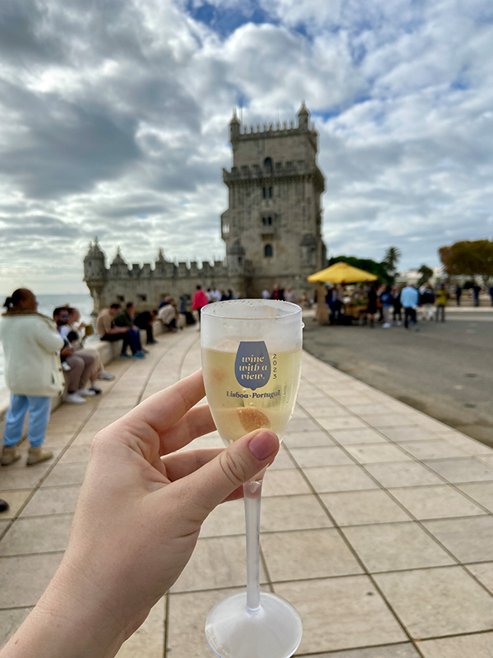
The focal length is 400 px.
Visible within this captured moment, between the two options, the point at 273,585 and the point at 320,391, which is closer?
the point at 273,585

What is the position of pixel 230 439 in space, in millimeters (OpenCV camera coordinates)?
(-48, 332, 1211)

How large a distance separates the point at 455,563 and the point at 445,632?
1.65 ft

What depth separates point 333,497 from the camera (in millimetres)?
2852

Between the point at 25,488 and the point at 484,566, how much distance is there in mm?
3144

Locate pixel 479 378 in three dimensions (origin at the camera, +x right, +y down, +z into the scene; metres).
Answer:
(3.84, 0.82, 6.65)

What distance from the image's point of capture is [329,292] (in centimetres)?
1552

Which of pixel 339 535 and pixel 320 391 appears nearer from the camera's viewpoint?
pixel 339 535

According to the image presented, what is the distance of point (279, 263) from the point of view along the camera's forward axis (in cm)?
3597

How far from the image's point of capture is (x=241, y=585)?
202cm

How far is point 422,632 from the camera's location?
5.59ft

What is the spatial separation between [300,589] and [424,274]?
6690cm

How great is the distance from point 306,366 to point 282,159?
32.9m

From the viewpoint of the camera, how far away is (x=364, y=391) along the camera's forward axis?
582 cm

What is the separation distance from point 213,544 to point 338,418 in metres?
2.58

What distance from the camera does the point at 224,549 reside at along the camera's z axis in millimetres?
2314

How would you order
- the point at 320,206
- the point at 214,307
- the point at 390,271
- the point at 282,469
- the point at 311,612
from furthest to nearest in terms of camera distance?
the point at 390,271, the point at 320,206, the point at 282,469, the point at 311,612, the point at 214,307

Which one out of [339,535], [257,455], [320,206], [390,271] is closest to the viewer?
[257,455]

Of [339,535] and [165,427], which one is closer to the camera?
[165,427]

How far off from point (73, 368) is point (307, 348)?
5.99 m

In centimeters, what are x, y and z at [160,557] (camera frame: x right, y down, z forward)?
(-22, 58, 103)

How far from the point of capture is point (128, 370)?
758cm

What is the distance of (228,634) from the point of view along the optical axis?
1650mm
